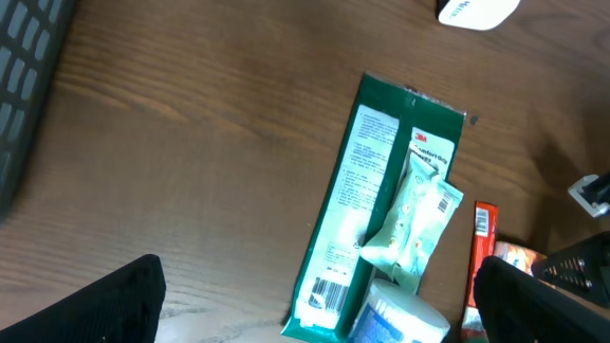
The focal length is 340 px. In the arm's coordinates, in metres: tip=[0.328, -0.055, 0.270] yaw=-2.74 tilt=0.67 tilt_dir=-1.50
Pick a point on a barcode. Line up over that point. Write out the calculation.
Barcode: pixel (327, 296)
Spot straight below the gripper: (249, 228)
Error right in the picture ≈ 0.082 m
Error up in the picture ≈ -0.070 m
Picture right, in the arm's axes = (cos(yaw), sin(yaw)) = (cos(-2.74), sin(-2.74)) = (-0.920, -0.391)
Picture up, in the arm's axes = (-sin(yaw), cos(yaw)) = (0.391, -0.920)
Move = error right * picture right + error up * picture up = 0.082 * (-0.920, -0.391) + (-0.070) * (0.391, -0.920) = (-0.103, 0.032) m
Goal = tip + move = (0.328, -0.055) + (-0.103, 0.032) = (0.225, -0.023) m
Length of the move = sqrt((-0.103)^2 + 0.032^2) = 0.108 m
Lined up before moving (within 0.02 m)? 0.108 >= 0.02, so no
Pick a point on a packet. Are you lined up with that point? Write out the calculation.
Packet: pixel (400, 248)
Spot straight below the gripper: (249, 228)
Error right in the picture ≈ 0.150 m
Error up in the picture ≈ -0.018 m
Picture right, in the arm's axes = (cos(yaw), sin(yaw)) = (cos(-2.74), sin(-2.74)) = (-0.920, -0.391)
Picture up, in the arm's axes = (-sin(yaw), cos(yaw)) = (0.391, -0.920)
Move = error right * picture right + error up * picture up = 0.150 * (-0.920, -0.391) + (-0.018) * (0.391, -0.920) = (-0.145, -0.042) m
Goal = tip + move = (0.328, -0.055) + (-0.145, -0.042) = (0.183, -0.097) m
Length of the move = sqrt((-0.145)^2 + (-0.042)^2) = 0.151 m
Lined up (within 0.02 m)? 0.151 >= 0.02, so no
